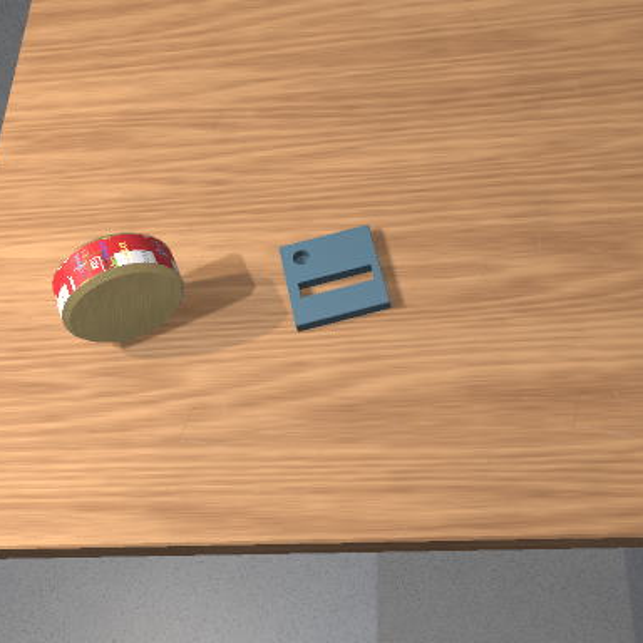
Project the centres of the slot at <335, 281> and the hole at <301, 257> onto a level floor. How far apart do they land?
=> 3.3cm.
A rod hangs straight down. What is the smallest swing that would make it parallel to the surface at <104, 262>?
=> 84°.
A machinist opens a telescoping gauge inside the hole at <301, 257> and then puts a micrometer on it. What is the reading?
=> 1.3cm.
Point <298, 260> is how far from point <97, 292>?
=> 15.0cm.
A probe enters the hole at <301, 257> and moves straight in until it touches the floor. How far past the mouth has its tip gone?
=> 0.8cm.
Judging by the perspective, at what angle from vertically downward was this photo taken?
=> 29°.
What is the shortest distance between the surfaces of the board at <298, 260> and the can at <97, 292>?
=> 7.2cm.
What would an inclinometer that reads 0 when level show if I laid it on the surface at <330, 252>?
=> 0°.
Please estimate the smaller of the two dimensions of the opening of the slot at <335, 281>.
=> 1.3cm.
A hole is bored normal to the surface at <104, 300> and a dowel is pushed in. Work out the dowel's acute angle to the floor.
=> 0°.
